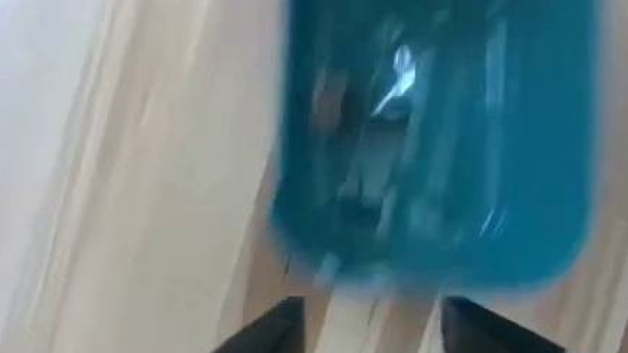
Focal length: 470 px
hmm, the blue bin at (436, 134)... left of my hand or right?
right

What's the remaining forward stroke to the blue bin at (436, 134)? Give it in cm. Digits only.
11.0

To center the gripper's aim on the blue bin at (436, 134), which vertical direction in the camera picture?
up

